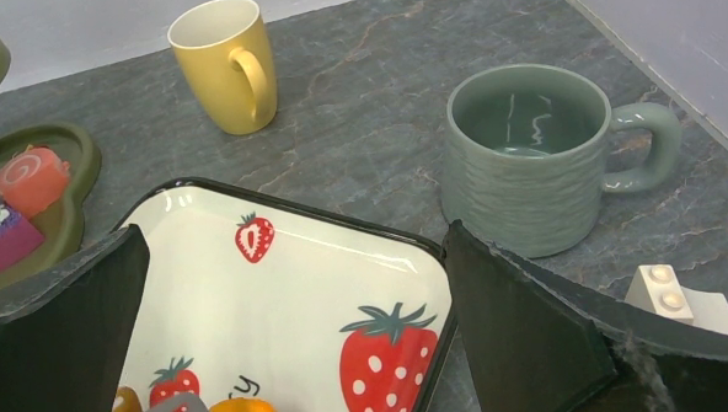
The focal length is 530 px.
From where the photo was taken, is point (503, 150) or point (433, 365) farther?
point (503, 150)

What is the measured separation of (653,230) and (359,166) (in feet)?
0.668

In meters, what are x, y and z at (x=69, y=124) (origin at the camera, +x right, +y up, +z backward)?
(-0.303, 0.083, -0.511)

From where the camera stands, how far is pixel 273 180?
1.419ft

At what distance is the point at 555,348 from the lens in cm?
9.2

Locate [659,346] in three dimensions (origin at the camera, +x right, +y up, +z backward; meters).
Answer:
(0.036, -0.017, -0.072)

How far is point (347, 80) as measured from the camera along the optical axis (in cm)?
51.1

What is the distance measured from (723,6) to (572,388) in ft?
1.510

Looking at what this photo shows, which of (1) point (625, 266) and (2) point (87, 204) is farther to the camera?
(2) point (87, 204)

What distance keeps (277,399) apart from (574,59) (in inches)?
14.92

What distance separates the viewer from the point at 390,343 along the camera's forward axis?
322mm

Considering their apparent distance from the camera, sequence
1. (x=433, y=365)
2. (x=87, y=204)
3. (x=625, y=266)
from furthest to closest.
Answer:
(x=87, y=204) → (x=625, y=266) → (x=433, y=365)

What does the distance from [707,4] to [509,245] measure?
0.281 m

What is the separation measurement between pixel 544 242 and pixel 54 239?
1.202 feet

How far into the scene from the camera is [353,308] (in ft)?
1.118

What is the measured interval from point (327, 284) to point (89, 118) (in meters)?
0.357

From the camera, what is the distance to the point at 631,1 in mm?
540

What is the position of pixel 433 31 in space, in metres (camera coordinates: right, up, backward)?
(0.069, 0.179, -0.546)

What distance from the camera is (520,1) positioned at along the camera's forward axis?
55.9cm

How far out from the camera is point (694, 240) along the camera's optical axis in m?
0.350

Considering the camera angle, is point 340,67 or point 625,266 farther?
point 340,67

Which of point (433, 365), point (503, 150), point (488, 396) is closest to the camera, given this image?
point (488, 396)

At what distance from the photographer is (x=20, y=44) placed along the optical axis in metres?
0.596
